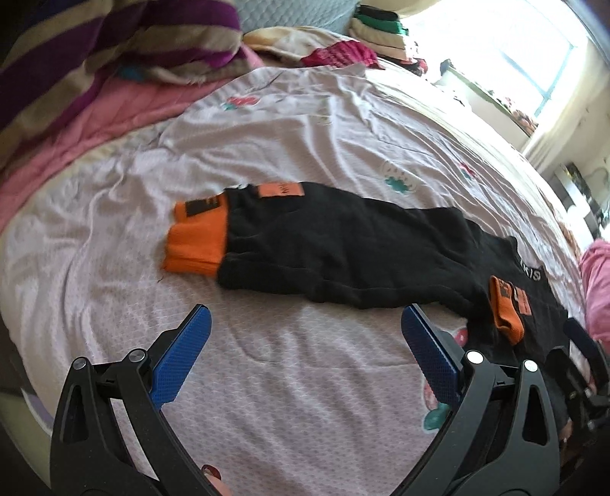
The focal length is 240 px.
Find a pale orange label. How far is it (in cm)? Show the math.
Pixel: (267, 190)
Edges: (258, 190), (302, 188)
Span in the image = √((302 − 258)² + (190 − 188)²) = 44 px
Actual span ≈ 4.3 cm
Distance = focal length × actual span / span in the image = 240 × 4.3 / 44 = 23.5 cm
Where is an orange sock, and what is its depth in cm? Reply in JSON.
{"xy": [195, 247], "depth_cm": 16.0}
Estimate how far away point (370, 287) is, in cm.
18.4
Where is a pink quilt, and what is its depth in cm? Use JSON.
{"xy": [124, 107], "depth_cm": 23.0}
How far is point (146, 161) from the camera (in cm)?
19.9
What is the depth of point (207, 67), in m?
0.28
